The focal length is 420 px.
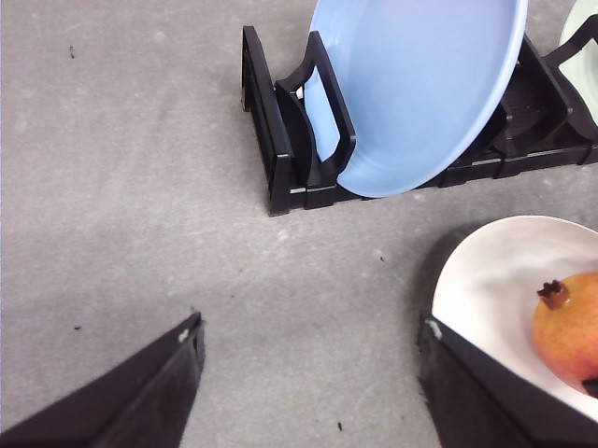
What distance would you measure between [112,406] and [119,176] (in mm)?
293

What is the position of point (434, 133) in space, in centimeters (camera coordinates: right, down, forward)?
(8.0, -5.8, 27.4)

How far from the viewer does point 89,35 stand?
0.40m

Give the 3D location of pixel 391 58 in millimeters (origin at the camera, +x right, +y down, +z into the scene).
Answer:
(61, -125, 323)

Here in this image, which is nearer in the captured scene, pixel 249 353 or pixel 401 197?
pixel 249 353

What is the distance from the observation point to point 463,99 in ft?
0.82

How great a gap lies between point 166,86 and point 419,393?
0.33 meters

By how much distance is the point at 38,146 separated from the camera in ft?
1.12

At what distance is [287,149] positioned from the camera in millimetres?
277

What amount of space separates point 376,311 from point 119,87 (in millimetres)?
294

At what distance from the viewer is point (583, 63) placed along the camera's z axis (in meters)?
0.41

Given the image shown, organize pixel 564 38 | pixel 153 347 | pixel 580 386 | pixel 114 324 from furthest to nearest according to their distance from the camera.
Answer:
pixel 564 38
pixel 114 324
pixel 580 386
pixel 153 347

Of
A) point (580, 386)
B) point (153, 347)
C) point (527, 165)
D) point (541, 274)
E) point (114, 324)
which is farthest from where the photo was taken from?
point (527, 165)

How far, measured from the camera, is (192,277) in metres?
0.31

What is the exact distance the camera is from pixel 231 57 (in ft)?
1.36

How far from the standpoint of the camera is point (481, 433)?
0.09 m

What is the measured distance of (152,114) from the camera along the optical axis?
37.0cm

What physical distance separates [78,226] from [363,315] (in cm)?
22.0

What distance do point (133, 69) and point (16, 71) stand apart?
97 millimetres

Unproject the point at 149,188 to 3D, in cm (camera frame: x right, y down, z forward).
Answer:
(-12.8, -2.8, 33.7)

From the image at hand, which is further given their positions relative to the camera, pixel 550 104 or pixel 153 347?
pixel 550 104

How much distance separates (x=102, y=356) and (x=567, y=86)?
0.46 metres

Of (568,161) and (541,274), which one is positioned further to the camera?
(568,161)
